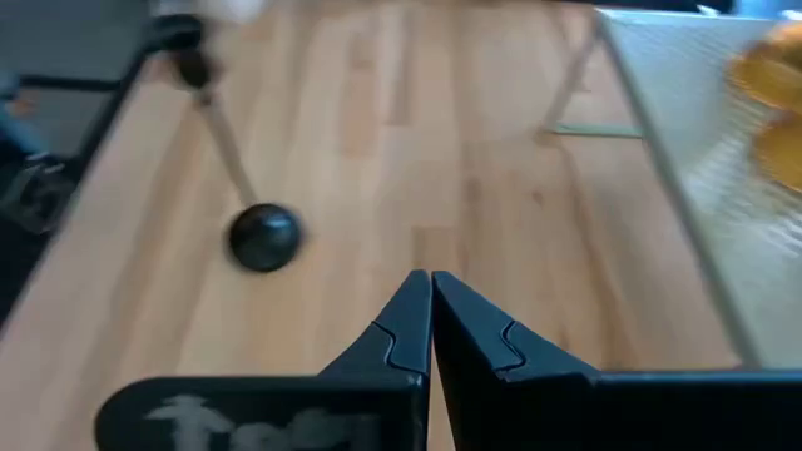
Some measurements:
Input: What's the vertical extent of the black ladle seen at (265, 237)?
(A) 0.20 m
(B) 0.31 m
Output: A
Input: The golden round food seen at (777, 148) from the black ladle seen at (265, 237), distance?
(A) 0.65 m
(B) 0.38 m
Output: B
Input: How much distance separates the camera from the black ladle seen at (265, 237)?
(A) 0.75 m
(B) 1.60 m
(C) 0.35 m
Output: C
